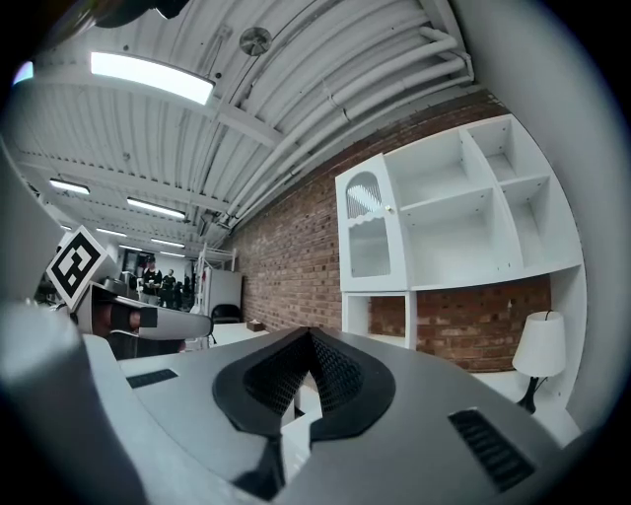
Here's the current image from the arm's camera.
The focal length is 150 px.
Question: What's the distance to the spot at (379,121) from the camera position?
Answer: Around 3.2 feet.

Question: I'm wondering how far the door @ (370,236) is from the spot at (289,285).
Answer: Around 3.4 feet.

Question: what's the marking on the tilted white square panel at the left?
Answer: It has a black and white blocky pattern like a fiducial marker.

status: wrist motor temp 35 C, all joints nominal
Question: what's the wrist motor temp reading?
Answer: 35 C

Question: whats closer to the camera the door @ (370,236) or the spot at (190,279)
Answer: The door @ (370,236).

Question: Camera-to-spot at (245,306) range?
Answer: Around 6.9 feet.

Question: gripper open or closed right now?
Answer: Looks closed at the tips

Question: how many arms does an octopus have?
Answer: An octopus has eight arms.

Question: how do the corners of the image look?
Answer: Dark, with heavy fisheye vignetting

